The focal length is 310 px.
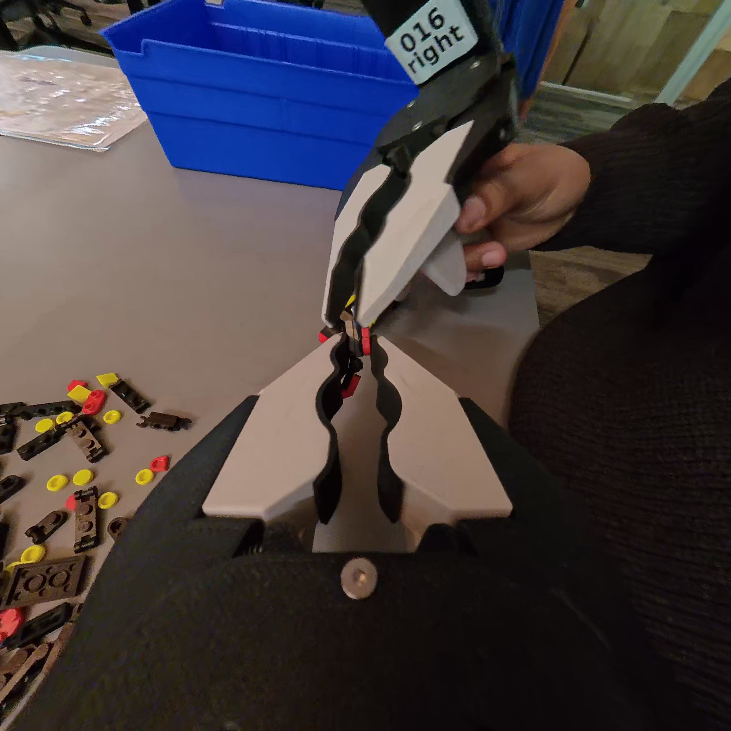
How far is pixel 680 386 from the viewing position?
15.5 centimetres

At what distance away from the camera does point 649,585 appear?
121mm

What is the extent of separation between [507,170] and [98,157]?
41.7 cm

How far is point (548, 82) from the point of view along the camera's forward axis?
10.073ft

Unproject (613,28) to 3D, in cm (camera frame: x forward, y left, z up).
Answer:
(279.2, -222.4, 301.7)

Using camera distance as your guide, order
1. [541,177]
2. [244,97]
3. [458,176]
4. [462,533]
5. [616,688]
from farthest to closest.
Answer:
[244,97], [541,177], [458,176], [462,533], [616,688]

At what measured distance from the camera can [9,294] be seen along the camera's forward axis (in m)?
0.224

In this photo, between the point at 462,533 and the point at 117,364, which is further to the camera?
the point at 117,364

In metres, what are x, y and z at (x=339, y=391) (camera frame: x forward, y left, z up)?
(0.105, 0.009, -0.009)

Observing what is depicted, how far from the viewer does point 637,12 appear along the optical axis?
2.693 meters

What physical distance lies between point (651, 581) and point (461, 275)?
152 millimetres

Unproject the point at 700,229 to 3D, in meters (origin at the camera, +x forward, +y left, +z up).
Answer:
(0.222, -0.239, 0.097)

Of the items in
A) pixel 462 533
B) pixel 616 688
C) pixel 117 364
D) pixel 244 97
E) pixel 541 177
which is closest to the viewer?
pixel 616 688

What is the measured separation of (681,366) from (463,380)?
0.371ft

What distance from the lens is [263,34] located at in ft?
1.251

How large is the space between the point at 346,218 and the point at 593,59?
14.804 ft

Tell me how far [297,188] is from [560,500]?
0.371m

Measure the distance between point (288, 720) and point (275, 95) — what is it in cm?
37.0

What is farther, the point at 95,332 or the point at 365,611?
the point at 95,332

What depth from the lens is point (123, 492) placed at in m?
0.163

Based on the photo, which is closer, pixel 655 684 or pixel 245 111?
pixel 655 684

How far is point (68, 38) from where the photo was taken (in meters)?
2.015

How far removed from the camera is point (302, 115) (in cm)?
28.3
